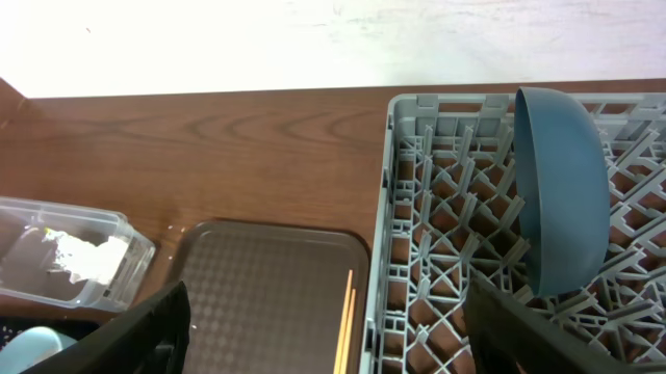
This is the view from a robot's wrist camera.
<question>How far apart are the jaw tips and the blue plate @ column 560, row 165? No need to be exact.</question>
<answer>23 centimetres.</answer>
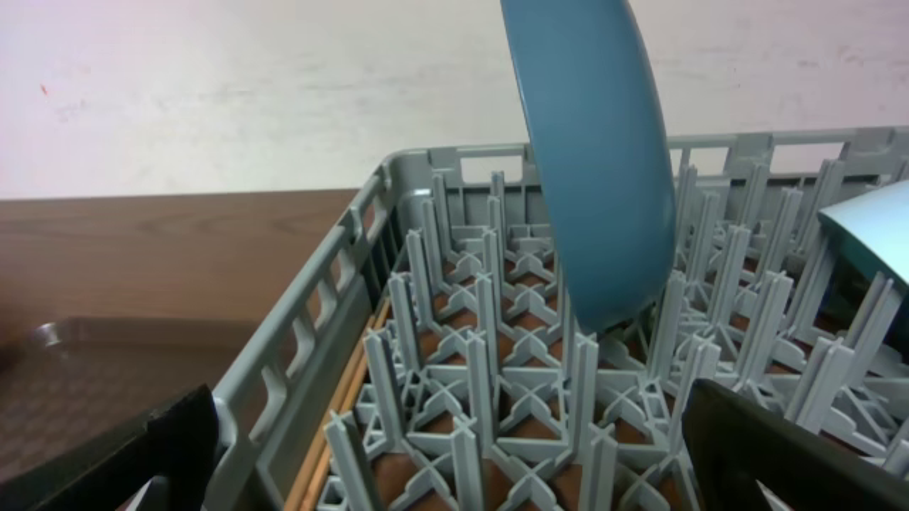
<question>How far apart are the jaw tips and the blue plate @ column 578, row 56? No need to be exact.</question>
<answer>13 centimetres.</answer>
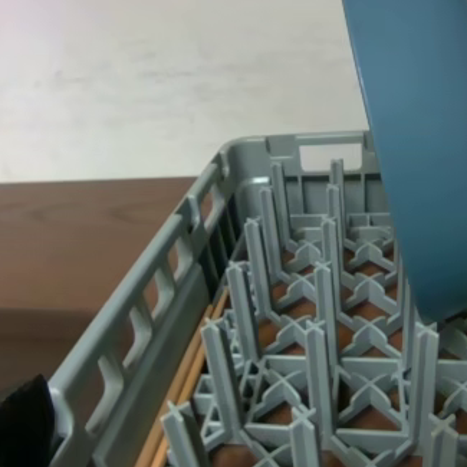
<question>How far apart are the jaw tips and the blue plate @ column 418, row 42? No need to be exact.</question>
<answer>13 centimetres.</answer>
